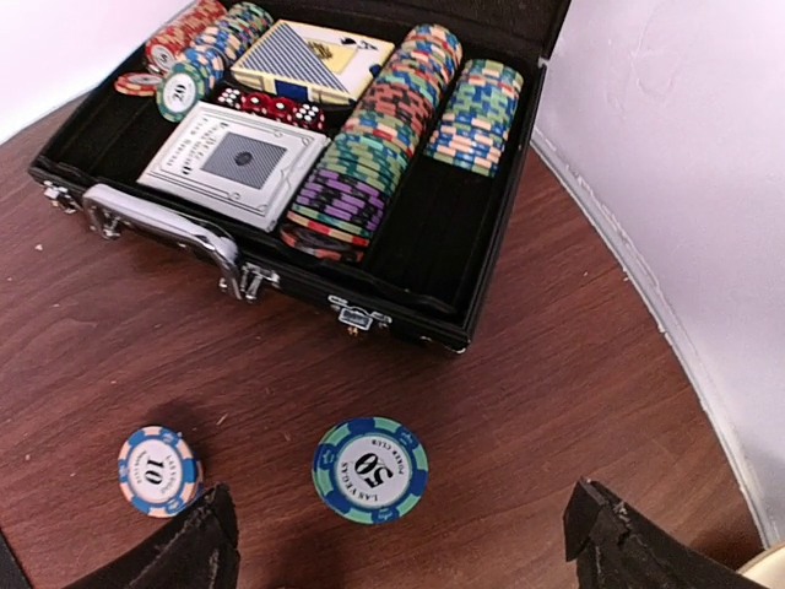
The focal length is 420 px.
teleop check: sideways distance from claw to the black case near (410, 276), in cm?
0.4 cm right

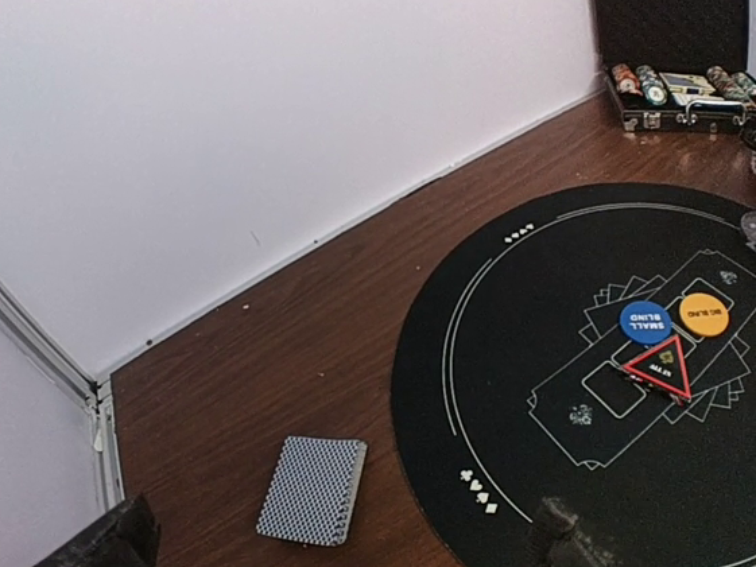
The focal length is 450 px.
teleop check: sideways distance from claw to the red triangle marker near (662, 367)?
A: 25.6 cm left
B: 25.6 cm right
B

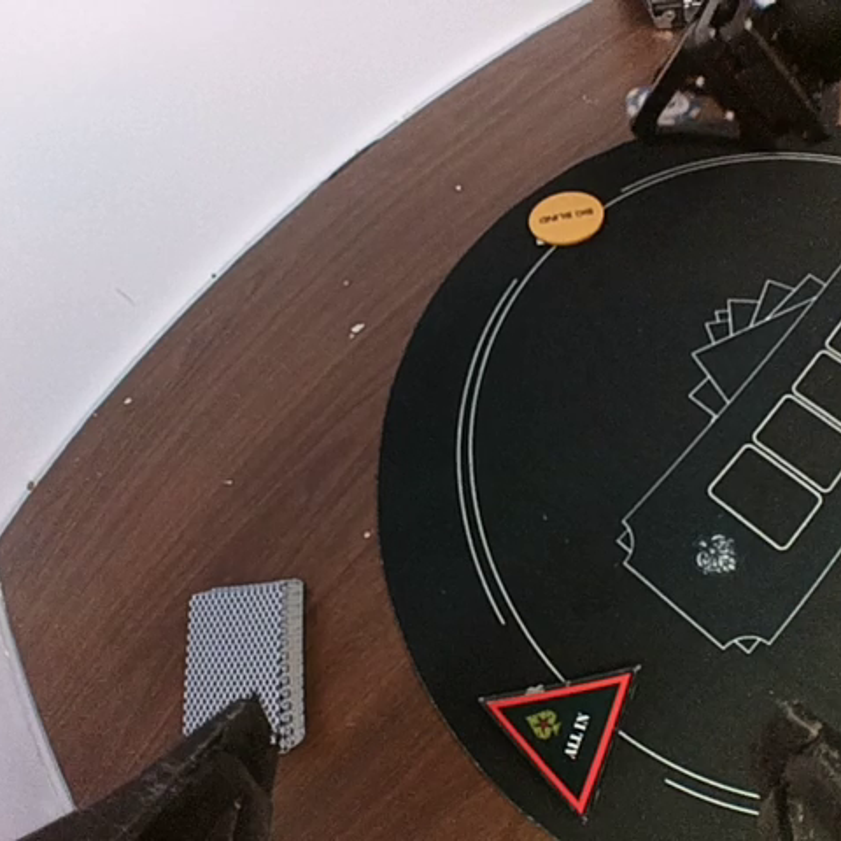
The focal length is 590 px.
teleop check: sideways distance from claw to the red triangle marker near (565, 726)?
A: 2.1 cm right
B: 2.1 cm left
A

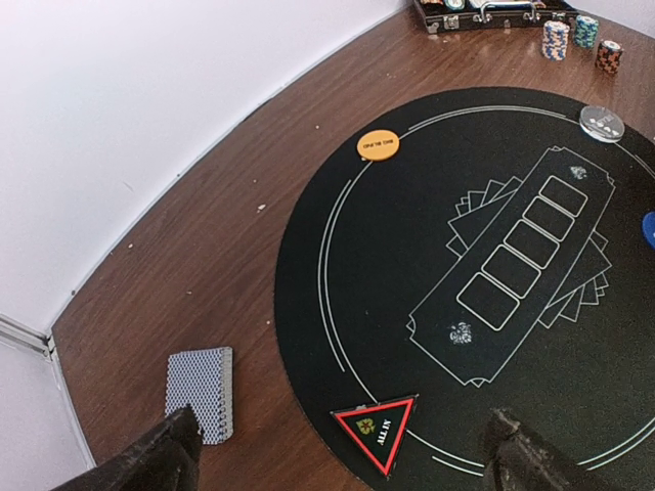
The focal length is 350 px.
teleop check: sideways distance from claw to the red triangle marker near (376, 427)?
A: 2.7 cm left
B: 2.7 cm right
B

